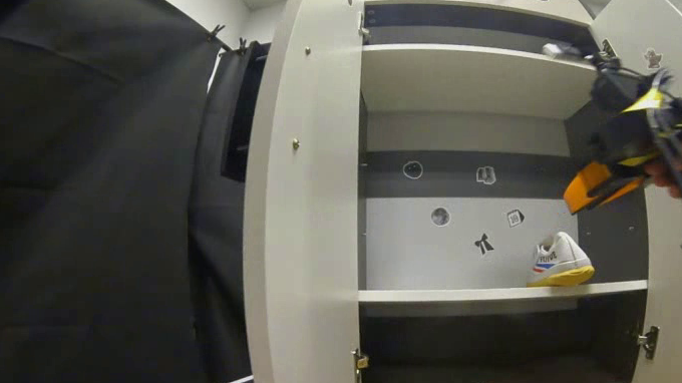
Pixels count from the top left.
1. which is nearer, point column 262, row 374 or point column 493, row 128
point column 262, row 374
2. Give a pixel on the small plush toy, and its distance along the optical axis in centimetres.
not in the image
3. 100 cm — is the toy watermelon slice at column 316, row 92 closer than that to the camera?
no toy watermelon slice in view
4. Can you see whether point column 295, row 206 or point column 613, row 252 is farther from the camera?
point column 613, row 252
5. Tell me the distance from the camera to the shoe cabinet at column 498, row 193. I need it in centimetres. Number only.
65.9
